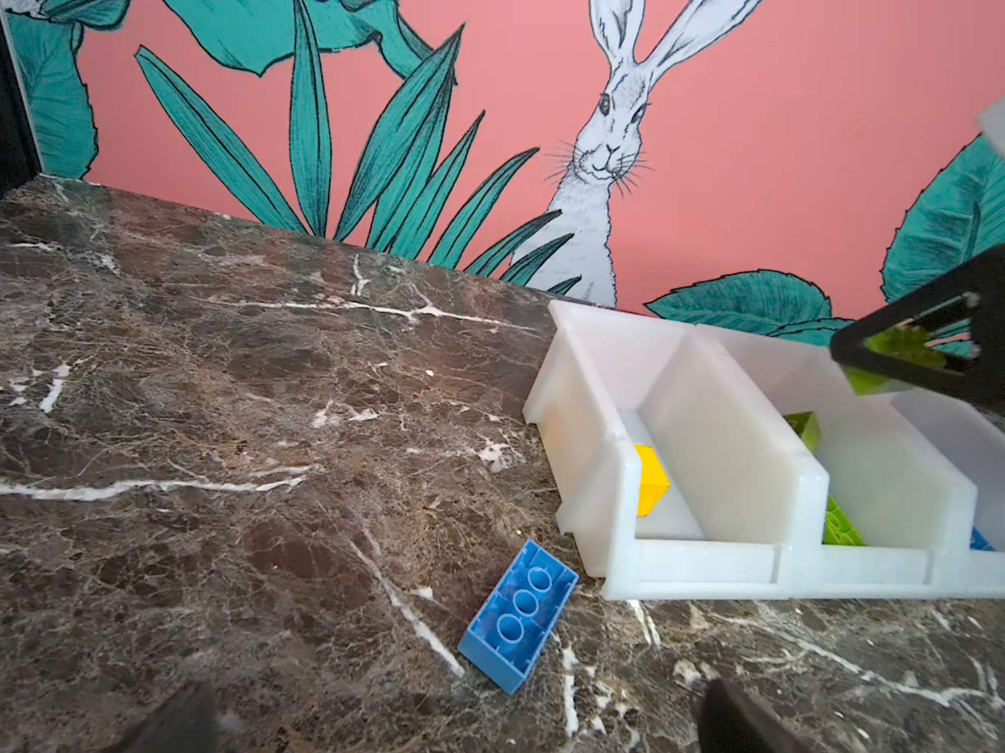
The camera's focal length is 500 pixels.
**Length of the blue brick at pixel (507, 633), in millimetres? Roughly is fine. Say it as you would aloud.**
Sixty-seven millimetres.

